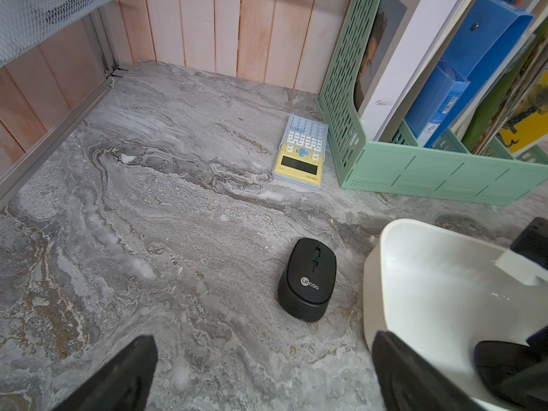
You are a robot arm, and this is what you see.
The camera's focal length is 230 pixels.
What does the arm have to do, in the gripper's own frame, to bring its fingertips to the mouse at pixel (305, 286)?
right 4.4 cm, then down 9.0 cm, then forward 12.2 cm
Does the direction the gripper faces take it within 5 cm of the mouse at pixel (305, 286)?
no
